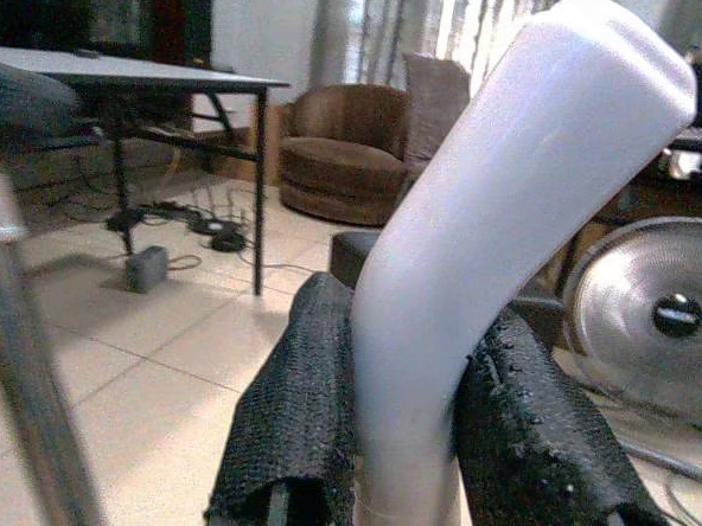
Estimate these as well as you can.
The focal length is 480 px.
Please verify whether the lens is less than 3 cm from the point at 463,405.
nope
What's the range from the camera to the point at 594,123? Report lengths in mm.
61
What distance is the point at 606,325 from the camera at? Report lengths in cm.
100.0
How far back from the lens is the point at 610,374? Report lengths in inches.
39.9
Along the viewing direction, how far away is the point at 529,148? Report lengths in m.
0.063
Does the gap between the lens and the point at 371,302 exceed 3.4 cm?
yep
